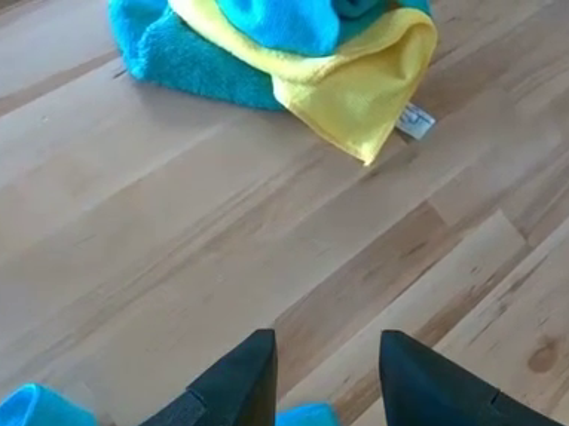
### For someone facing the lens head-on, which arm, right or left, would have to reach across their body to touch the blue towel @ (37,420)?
Left

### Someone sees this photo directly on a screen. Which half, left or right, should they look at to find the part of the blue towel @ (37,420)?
Left

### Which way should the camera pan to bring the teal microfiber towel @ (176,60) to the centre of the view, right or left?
Left

